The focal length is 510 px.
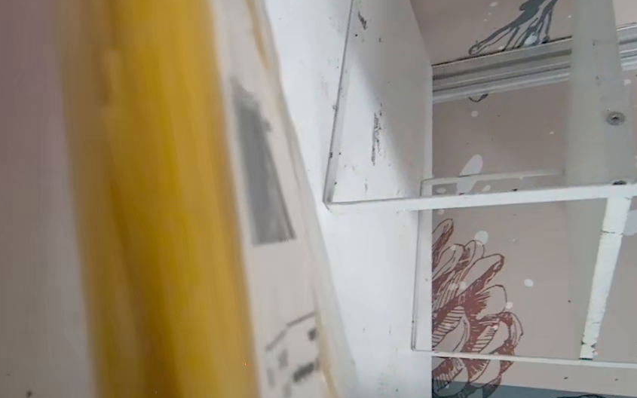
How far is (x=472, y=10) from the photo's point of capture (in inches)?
28.51

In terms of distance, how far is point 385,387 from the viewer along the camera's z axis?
0.450 metres

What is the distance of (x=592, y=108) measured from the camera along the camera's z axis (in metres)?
0.321

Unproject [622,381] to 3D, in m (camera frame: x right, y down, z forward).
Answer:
(0.358, 0.208, 0.650)

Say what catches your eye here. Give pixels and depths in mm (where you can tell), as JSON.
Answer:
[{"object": "shelf legs", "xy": [603, 117], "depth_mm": 296}, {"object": "packet", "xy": [157, 196]}]

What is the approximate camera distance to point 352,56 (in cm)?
40.8

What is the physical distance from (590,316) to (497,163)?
39.2 cm

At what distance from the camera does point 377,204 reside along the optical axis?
0.318m

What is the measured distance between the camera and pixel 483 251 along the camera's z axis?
0.754 meters

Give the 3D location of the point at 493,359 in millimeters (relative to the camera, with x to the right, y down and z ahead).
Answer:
(229, 204, 708)

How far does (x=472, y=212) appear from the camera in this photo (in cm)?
77.5

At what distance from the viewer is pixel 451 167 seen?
807 millimetres

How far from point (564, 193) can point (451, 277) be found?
1.603 feet

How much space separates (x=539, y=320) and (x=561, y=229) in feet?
0.385
